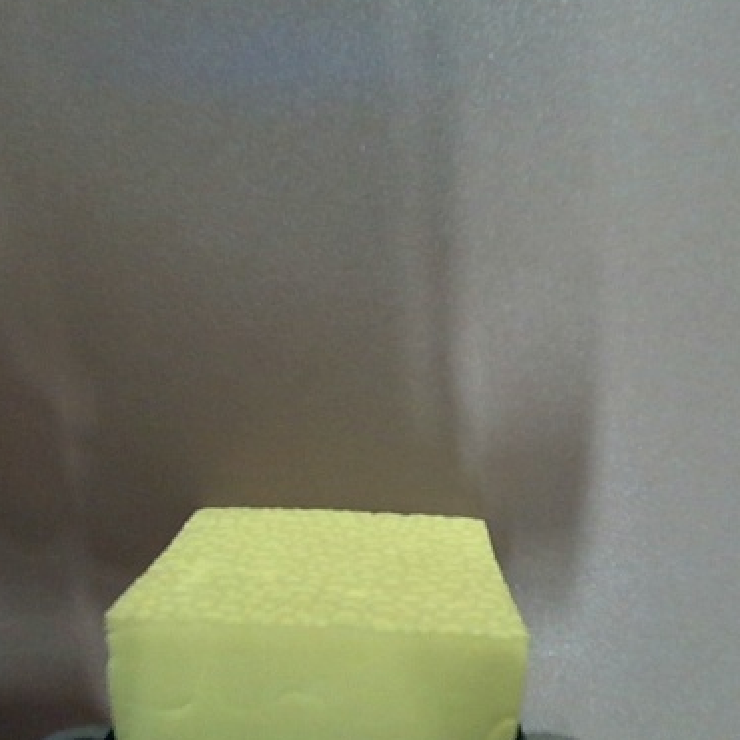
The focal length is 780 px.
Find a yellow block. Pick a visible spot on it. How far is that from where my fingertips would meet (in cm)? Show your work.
Where the fingertips would meet: pixel (330, 717), depth ≈ 16.4 cm
Yellow block: pixel (318, 665), depth ≈ 11.1 cm
Ahead = object depth − fingertip depth = 11.1 − 16.4 = -5.3 cm
Right of the fingertips ≈ 0.2 cm
Down from the fingertips ≈ -2.8 cm
Straight-line distance = √(ahead² + right² + down²) = √((-5.3)² + 0.2² + (-2.8)²) = 6.0 cm
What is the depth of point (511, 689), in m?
0.11
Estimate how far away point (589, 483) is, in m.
0.16
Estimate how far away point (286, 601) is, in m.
0.12
